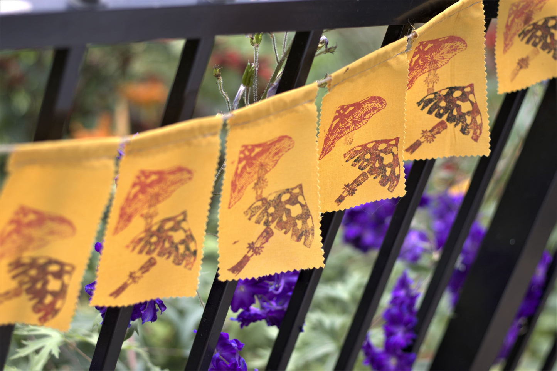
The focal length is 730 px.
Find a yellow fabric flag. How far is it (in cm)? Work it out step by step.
Location: (270, 189)
Edge pixels: (259, 276), (282, 94)
Apparent size = sqrt((282 - 259)^2 + (276 - 94)^2) = 183 px
Actual size ≈ 15.4 cm
Depth = focal length * actual size / apparent size = 730 * 15.4 / 183 = 61.4 cm
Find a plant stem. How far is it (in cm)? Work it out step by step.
Location: (276, 71)
Edge pixels: (261, 99), (291, 43)
Apparent size = sqrt((291 - 261)^2 + (99 - 43)^2) = 64 px
Actual size ≈ 5.8 cm
Depth = focal length * actual size / apparent size = 730 * 5.8 / 64 = 66.2 cm
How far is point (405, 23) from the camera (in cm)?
66.6
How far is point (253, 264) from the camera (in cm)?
62.3
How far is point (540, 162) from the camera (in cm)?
90.3
